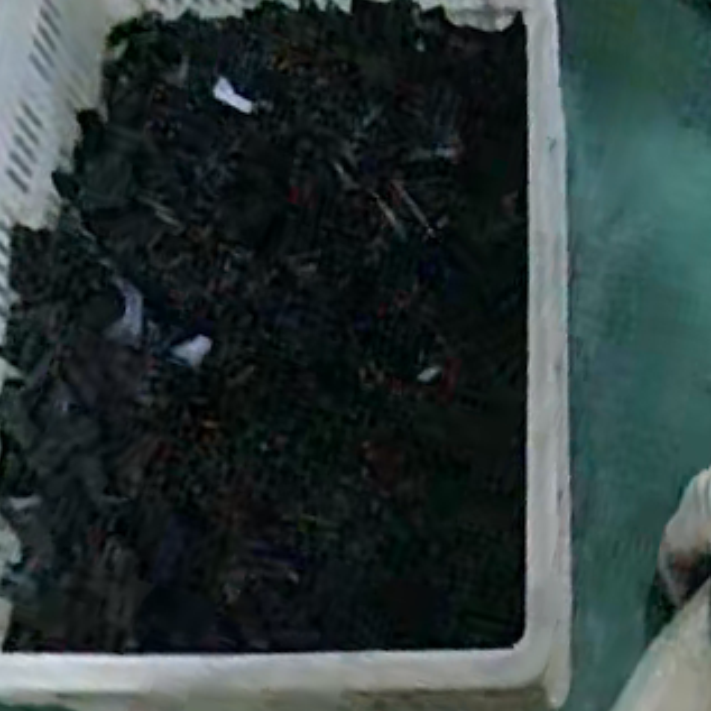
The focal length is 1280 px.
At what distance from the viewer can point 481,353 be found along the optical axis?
1056mm

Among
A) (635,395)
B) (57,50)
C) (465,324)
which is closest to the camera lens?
(465,324)

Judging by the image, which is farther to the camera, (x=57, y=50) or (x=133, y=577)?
(x=57, y=50)

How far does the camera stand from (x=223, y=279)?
108.9 cm

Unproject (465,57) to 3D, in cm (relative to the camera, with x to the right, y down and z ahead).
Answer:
(10.2, -28.0, 118.4)

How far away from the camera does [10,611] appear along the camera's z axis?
1.105m

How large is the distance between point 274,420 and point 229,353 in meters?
0.066

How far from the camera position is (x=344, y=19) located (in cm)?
121.9

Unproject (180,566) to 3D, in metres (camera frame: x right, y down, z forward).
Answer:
(-0.136, 0.166, 1.083)

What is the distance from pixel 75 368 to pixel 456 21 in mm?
480

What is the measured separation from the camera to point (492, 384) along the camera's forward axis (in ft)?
3.480

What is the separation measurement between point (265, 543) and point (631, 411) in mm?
514

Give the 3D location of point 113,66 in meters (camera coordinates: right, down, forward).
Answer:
(-0.233, -0.281, 1.263)

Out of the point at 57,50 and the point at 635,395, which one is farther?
the point at 635,395

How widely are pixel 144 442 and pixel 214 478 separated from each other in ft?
0.211

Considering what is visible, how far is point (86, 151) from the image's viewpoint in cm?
121.8

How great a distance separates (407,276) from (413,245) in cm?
2.6

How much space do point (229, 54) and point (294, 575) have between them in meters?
0.473

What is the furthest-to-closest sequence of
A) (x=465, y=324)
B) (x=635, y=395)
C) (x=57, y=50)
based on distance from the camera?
(x=635, y=395) → (x=57, y=50) → (x=465, y=324)

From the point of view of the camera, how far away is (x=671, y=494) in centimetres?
142.7

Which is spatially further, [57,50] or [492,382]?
[57,50]

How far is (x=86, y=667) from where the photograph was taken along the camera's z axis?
2.858 feet

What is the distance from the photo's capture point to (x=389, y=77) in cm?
115.4
